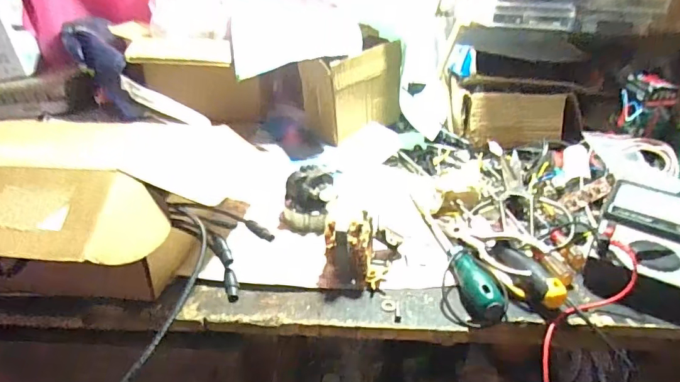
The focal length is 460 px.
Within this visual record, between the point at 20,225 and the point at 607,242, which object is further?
the point at 607,242

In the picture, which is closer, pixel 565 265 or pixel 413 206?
pixel 565 265

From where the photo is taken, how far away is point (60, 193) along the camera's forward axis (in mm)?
378

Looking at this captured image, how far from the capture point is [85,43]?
2.549ft

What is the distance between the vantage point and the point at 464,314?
17.26 inches

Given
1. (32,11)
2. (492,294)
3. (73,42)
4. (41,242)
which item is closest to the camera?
(41,242)

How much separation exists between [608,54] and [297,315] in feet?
1.96

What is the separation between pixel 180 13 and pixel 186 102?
16.2cm

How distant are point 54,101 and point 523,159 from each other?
2.713 ft

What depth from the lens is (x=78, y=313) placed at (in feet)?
1.84

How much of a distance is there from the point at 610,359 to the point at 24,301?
0.66 m

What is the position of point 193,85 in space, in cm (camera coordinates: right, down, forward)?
(-26.1, -18.9, 82.2)

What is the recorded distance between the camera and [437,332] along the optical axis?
425 millimetres

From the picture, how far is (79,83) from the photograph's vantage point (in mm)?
853

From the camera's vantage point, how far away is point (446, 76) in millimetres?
838

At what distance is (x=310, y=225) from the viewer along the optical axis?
0.56 metres

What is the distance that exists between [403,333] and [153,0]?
734mm

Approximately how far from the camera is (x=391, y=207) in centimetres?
60.2

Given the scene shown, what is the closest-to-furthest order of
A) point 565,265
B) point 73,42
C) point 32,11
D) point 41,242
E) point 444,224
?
point 41,242 → point 565,265 → point 444,224 → point 73,42 → point 32,11

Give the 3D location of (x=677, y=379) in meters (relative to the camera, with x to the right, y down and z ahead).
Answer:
(0.378, 0.211, 0.515)

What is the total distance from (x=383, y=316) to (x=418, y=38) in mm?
658

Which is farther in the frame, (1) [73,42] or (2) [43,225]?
(1) [73,42]

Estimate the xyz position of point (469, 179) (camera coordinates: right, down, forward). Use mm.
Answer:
(186, -17, 661)
